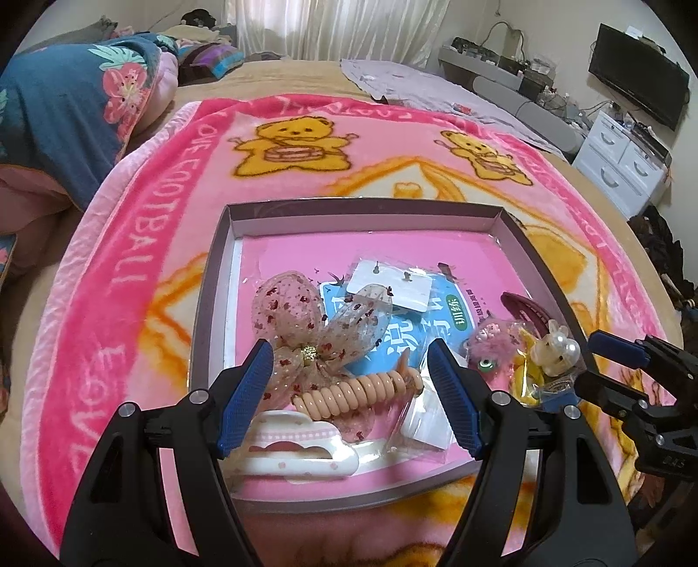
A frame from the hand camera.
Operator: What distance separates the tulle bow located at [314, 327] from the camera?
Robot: approx. 0.16 meters
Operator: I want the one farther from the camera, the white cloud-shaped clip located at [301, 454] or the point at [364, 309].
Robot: the point at [364, 309]
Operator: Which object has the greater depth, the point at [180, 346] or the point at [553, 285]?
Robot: the point at [553, 285]
